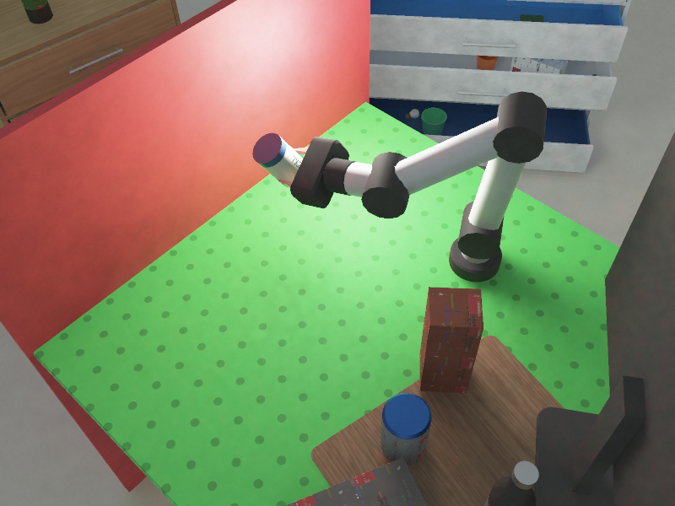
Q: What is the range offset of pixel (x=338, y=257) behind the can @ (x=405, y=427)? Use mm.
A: 337 mm
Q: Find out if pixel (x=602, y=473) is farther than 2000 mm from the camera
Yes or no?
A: no
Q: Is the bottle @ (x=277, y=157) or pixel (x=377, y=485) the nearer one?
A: pixel (x=377, y=485)
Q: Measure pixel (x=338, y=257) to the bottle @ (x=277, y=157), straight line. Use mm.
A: 263 mm
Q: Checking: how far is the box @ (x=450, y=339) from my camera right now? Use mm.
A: 1054 mm
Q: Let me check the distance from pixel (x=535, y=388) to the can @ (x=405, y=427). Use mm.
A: 282 mm
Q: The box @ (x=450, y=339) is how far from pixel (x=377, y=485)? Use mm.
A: 240 mm
